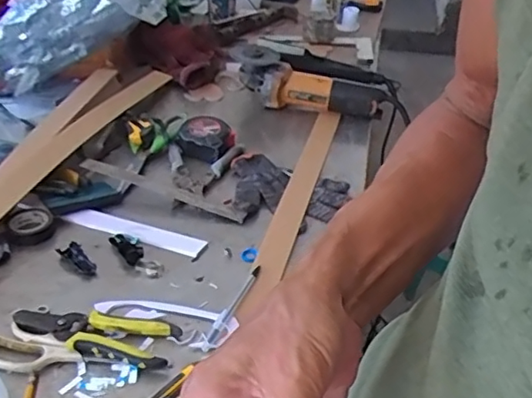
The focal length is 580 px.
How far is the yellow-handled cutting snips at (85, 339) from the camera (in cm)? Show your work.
Opposite edges: (12, 314), (177, 338)
Real size: about 17.4 cm
Size in the image = sqrt((177 - 12)^2 + (338 - 314)^2) = 167 px
Distance = focal length * real size / size in the image = 580 * 17.4 / 167 = 60.4 cm
